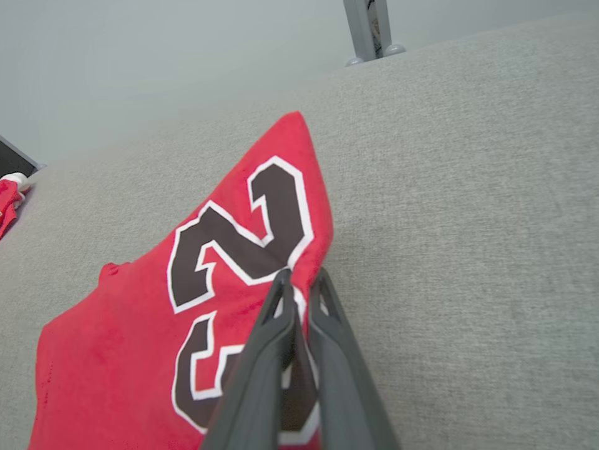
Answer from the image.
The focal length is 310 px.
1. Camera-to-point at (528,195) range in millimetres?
160
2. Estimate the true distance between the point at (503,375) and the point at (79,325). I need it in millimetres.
215
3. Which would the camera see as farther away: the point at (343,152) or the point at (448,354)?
point at (343,152)
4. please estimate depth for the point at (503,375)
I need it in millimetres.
117
